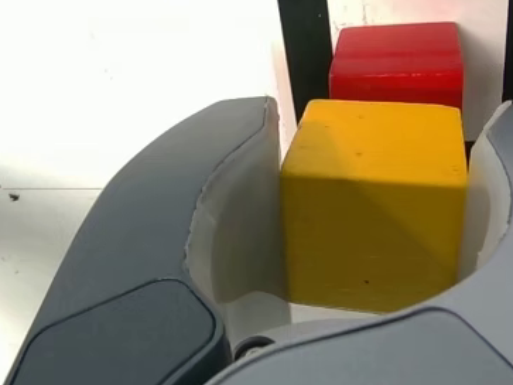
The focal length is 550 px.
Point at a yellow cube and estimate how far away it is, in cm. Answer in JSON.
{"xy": [372, 203], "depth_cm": 11.1}
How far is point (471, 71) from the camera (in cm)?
20.0
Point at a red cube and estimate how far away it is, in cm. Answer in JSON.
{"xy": [397, 64], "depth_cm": 16.5}
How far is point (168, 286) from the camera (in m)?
0.074
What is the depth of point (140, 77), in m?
0.229
